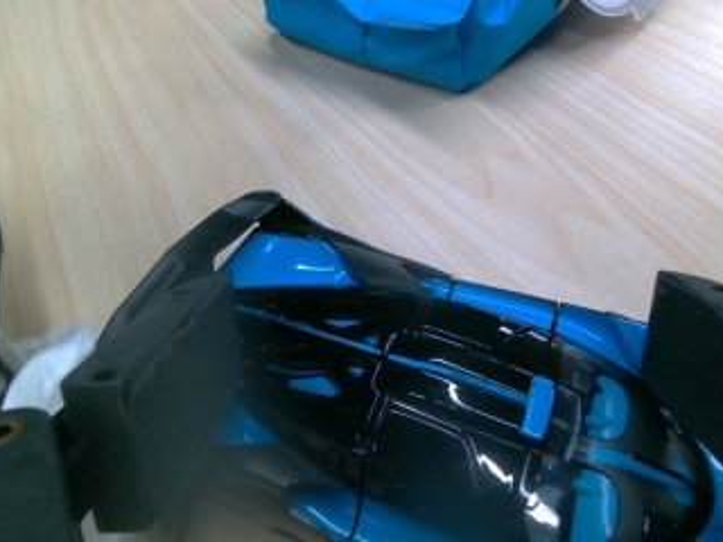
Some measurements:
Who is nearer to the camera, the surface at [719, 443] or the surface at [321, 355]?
the surface at [719, 443]

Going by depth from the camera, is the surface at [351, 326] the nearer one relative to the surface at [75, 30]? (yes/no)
yes

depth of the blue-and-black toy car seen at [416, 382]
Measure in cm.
8.9 cm

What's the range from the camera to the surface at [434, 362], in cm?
9.0 cm

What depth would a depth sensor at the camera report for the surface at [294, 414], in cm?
9.5 cm

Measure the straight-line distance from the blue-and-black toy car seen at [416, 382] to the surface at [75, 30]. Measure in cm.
30.0 cm

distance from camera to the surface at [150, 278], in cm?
10.7 cm

